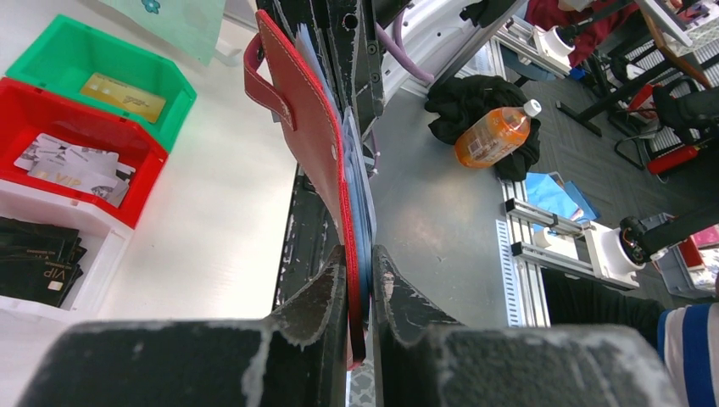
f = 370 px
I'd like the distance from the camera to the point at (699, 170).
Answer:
3.734 m
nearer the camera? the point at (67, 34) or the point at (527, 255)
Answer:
the point at (67, 34)
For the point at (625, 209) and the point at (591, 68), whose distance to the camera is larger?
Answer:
the point at (591, 68)
